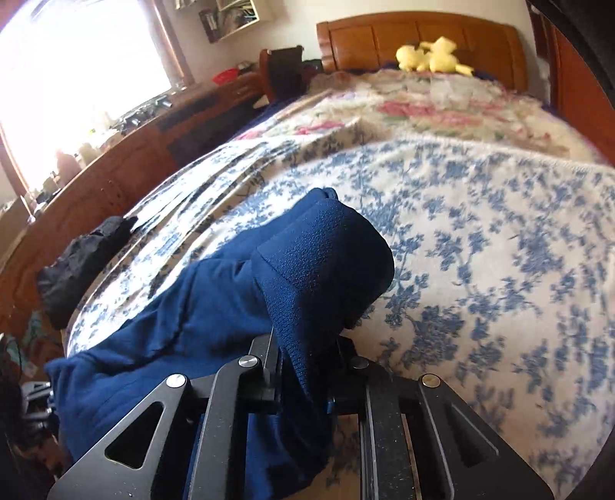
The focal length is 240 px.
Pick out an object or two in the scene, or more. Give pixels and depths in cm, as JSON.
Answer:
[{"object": "navy garment", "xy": [308, 269], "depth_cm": 7.5}, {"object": "long desk", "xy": [115, 162], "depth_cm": 80.2}]

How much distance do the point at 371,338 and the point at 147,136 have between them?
1.299m

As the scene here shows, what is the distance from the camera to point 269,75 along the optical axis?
94.8 centimetres

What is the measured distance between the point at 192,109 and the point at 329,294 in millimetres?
1483

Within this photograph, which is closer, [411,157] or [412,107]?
[411,157]

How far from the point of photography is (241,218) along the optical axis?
0.389 meters

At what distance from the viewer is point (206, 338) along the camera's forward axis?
0.189m

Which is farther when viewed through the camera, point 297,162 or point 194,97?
point 194,97

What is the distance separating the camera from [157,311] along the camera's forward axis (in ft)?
0.688

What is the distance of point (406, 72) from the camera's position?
0.923m

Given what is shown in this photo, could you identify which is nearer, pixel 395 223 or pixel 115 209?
pixel 395 223

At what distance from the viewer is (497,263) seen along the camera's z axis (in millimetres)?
196

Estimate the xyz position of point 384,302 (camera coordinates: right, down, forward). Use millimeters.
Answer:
(82, 46, 219)

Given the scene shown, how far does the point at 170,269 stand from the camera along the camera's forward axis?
0.343 metres

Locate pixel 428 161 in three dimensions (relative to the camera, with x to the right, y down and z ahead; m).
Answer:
(0.235, -0.171, 0.366)

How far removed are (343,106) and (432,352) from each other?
898 millimetres

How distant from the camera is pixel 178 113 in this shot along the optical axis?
1.027 m

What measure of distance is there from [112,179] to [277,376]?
3.995 ft
